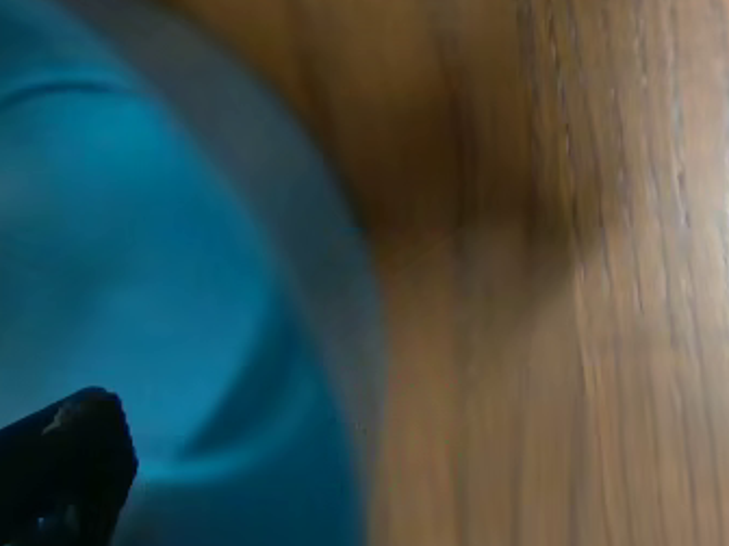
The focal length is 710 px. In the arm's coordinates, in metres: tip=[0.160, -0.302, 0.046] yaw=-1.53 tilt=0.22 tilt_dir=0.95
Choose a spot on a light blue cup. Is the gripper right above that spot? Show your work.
Light blue cup: pixel (59, 219)
Where the gripper would land: (502, 287)
Gap right in the image ≈ -0.102 m
Gap up in the image ≈ 0.008 m
Image right, in the arm's axes = (cos(yaw), sin(yaw)) = (cos(-1.53), sin(-1.53)) = (0.041, -0.999)
Image up, in the arm's axes = (-sin(yaw), cos(yaw)) = (0.999, 0.041)
Move = gap right × image right + gap up × image up = -0.102 × (0.041, -0.999) + 0.008 × (0.999, 0.041) = (0.004, 0.102) m
Target = tip + move = (0.160, -0.302) + (0.004, 0.102) = (0.164, -0.200) m
Length of the move = √(0.004² + 0.102²) = 0.102 m
Lined up (within 0.02 m)? 0.102 ≥ 0.02, so no
